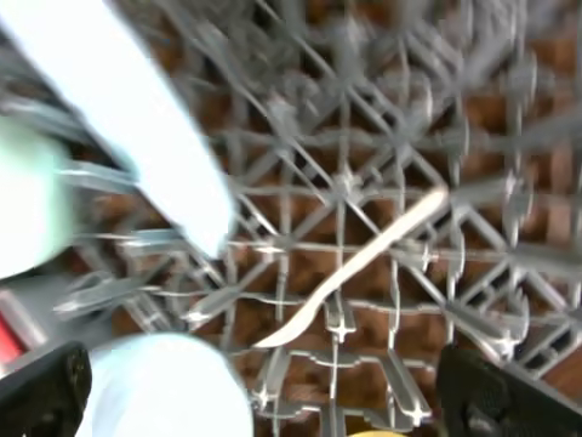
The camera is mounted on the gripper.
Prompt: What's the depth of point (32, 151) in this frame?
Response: I'd say 22.9 centimetres.

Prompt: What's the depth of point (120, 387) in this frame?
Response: I'd say 19.1 centimetres.

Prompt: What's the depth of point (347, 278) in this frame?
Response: I'd say 28.0 centimetres.

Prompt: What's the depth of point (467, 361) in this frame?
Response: I'd say 8.5 centimetres.

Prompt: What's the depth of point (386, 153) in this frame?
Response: I'd say 27.3 centimetres.

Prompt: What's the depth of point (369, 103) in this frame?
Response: I'd say 27.3 centimetres.

